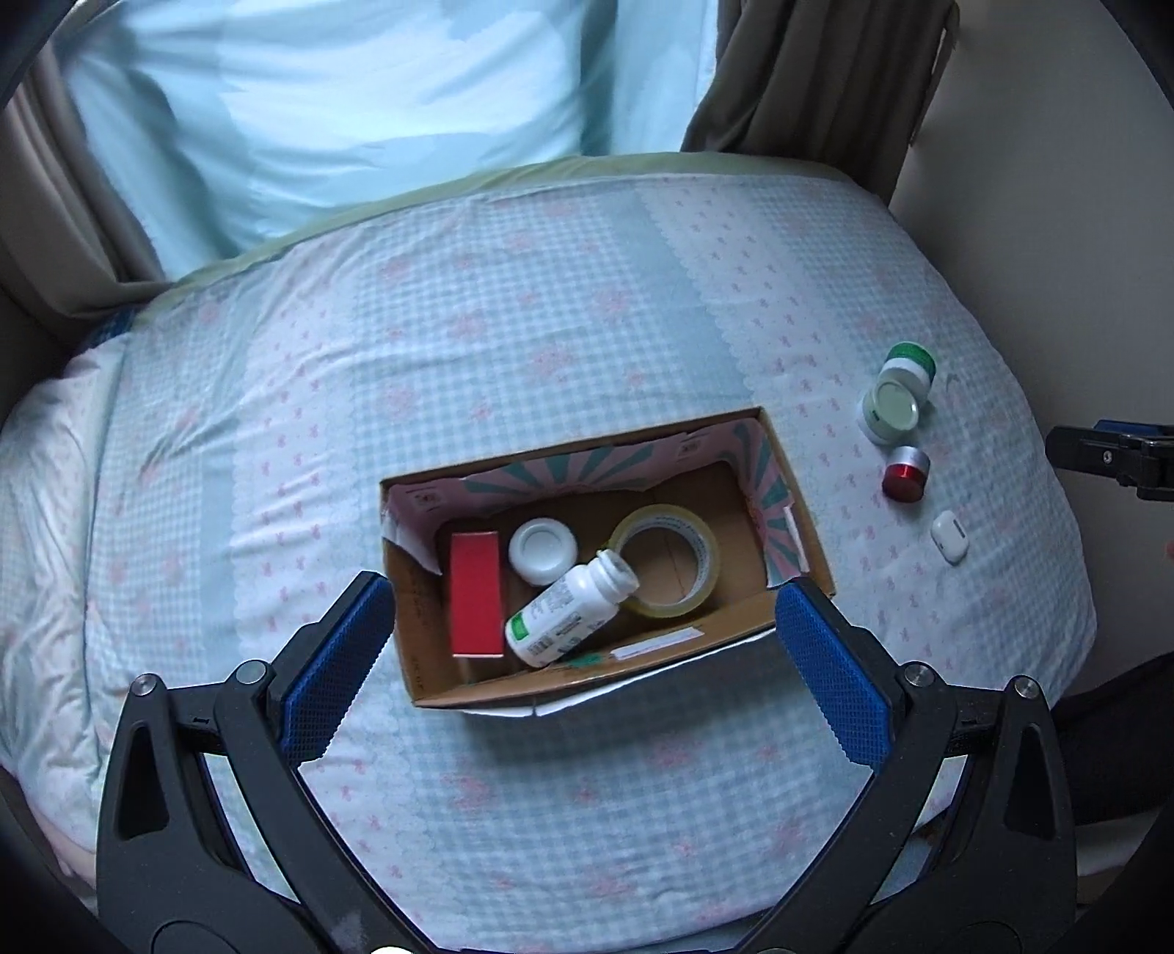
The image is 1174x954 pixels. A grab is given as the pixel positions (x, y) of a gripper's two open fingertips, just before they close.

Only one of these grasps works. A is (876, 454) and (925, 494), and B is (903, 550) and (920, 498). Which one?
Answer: A

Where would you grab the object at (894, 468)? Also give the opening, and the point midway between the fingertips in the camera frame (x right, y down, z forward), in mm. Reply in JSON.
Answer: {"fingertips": [[873, 457], [925, 500]], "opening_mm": 85, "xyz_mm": [346, 34, 413]}

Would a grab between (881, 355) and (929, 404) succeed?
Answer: Yes

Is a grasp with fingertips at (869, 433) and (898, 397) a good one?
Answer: No

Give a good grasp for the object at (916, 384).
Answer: [[880, 359], [927, 408]]

